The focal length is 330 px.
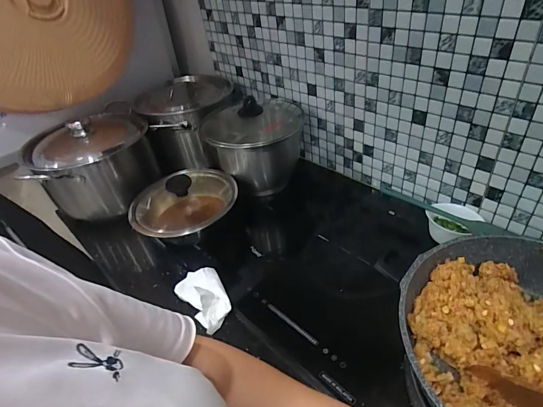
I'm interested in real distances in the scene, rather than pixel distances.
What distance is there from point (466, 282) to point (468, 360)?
10.6 cm

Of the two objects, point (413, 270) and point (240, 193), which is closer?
point (413, 270)

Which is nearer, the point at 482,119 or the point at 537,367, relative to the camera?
the point at 537,367

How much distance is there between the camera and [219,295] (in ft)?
2.095

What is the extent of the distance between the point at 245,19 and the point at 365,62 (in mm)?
396

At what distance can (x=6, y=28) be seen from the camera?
72.7 cm

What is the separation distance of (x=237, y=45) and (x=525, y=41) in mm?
744

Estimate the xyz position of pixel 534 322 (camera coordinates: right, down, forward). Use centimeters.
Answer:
(32.9, 14.8, 39.0)

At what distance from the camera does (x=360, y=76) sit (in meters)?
0.732

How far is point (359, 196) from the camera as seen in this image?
0.928m

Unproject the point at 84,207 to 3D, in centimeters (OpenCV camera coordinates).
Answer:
(-46.4, 0.9, 88.3)

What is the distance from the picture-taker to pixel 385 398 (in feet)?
1.623

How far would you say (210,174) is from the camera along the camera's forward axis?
86.6 cm

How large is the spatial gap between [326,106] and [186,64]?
0.650 metres

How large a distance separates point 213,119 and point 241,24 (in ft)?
0.898

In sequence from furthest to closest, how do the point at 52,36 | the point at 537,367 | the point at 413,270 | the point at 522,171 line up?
1. the point at 52,36
2. the point at 522,171
3. the point at 413,270
4. the point at 537,367

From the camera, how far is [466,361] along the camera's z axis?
403 millimetres

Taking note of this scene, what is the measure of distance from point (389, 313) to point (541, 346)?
0.249 m

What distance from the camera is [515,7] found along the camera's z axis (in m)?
0.469

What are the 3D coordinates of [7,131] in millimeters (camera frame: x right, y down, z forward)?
(-657, -181, 907)

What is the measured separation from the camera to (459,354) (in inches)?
16.14

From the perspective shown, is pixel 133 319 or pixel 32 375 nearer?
pixel 32 375

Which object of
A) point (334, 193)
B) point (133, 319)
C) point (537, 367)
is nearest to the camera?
point (133, 319)
